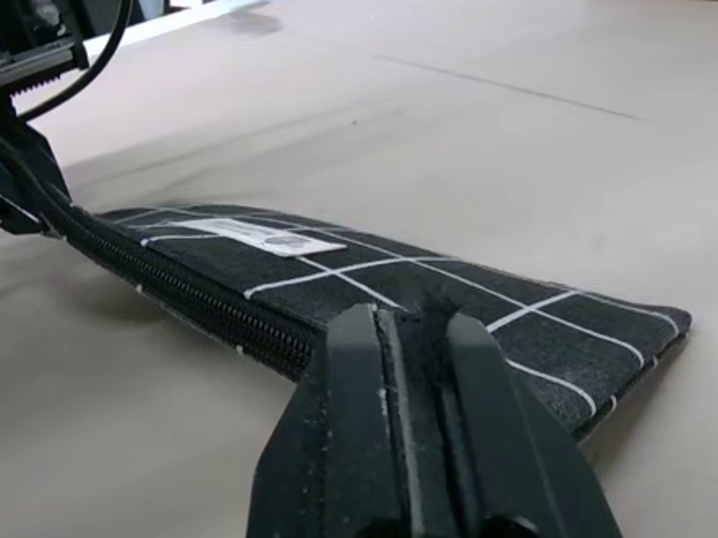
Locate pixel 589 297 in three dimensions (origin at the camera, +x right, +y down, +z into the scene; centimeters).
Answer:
(6.3, 0.8, 18.0)

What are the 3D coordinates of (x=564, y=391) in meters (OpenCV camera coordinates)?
(0.041, 0.025, 0.133)

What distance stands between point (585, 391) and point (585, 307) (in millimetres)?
45

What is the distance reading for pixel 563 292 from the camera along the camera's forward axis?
0.595ft

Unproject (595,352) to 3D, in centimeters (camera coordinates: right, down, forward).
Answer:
(5.4, 1.9, 15.0)

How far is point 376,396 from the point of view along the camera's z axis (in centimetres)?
6.8

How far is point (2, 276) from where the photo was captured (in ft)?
1.04

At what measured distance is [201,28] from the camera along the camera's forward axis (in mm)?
810

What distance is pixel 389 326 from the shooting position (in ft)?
0.28

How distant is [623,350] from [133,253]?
13.0 cm

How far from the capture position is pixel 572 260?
246mm

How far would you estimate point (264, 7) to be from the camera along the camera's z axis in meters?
0.85

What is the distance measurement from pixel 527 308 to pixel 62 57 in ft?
0.71

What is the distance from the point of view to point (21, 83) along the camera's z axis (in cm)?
25.5

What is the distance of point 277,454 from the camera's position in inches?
2.58

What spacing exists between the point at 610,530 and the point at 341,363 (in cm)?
3.2

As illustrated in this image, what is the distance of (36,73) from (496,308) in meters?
0.21
